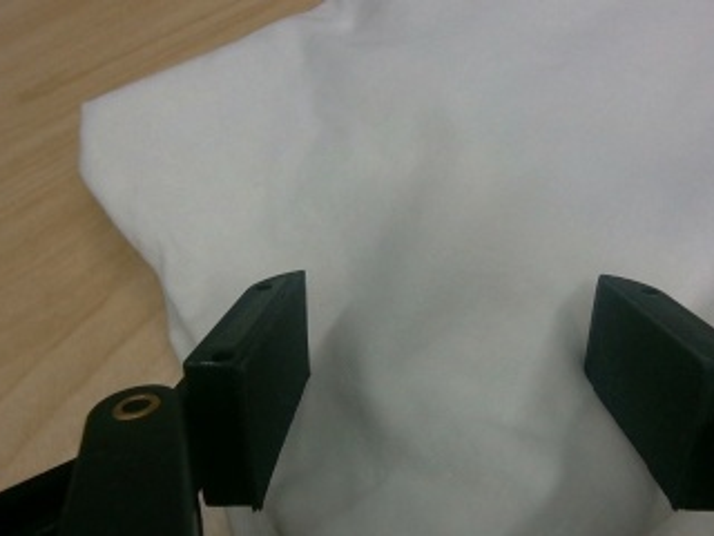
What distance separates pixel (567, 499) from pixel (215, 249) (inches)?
3.6
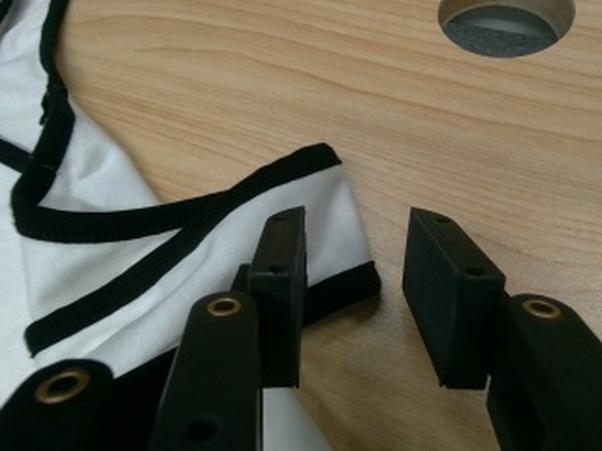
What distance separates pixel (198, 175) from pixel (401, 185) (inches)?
2.9
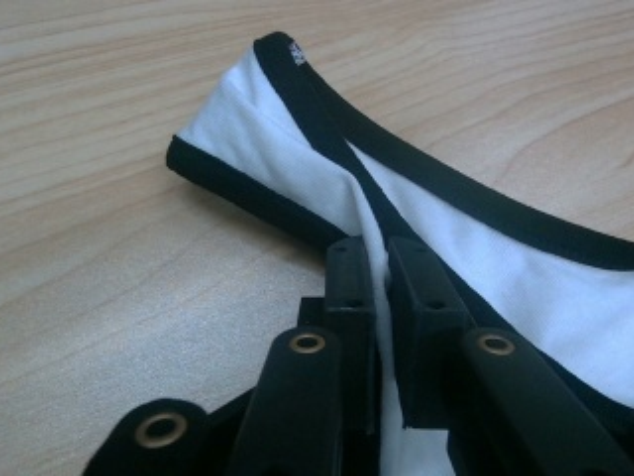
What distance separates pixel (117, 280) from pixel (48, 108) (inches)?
2.6
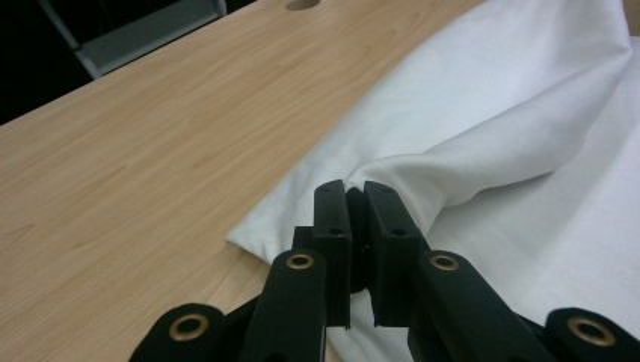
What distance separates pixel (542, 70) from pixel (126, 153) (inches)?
12.8
